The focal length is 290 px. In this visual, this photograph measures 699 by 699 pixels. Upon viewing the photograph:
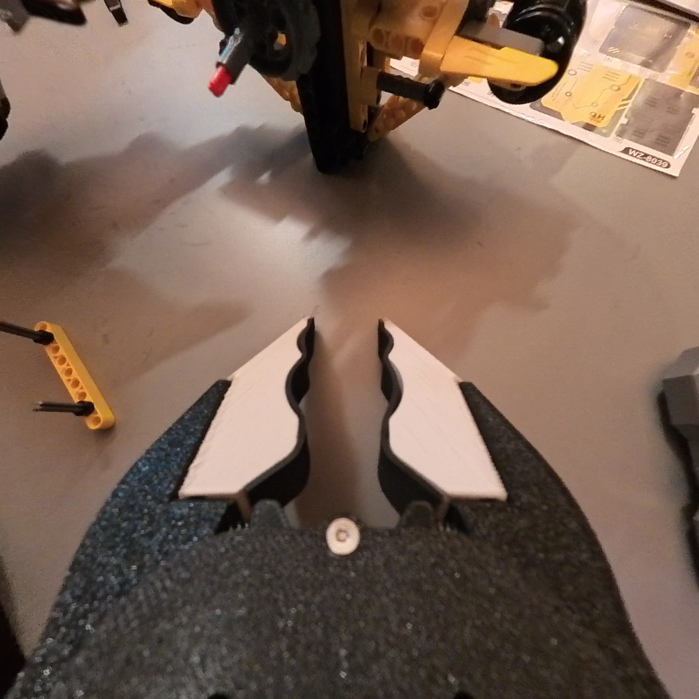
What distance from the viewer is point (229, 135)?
0.643 feet

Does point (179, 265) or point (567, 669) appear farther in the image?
point (179, 265)

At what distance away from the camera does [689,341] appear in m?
0.14

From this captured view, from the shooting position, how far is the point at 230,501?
6.1cm

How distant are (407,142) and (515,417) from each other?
0.18 metres

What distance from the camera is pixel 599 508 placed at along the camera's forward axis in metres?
0.13

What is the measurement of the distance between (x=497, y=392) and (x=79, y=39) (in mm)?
395

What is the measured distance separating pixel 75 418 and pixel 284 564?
0.17 meters

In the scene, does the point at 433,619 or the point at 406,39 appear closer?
the point at 433,619

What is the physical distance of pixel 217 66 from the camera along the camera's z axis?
95 mm

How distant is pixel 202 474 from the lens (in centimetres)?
6.6

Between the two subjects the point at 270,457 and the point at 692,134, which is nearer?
the point at 270,457

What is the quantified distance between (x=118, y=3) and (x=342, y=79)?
0.24 meters

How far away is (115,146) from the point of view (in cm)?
19.9

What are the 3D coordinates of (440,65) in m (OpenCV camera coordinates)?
(0.033, -0.105, 0.108)

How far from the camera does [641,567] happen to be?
0.12m

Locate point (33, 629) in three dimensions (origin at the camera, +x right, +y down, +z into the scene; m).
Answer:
(-0.140, 0.124, 0.130)

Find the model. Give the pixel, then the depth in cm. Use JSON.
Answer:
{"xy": [340, 94], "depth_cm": 14.4}
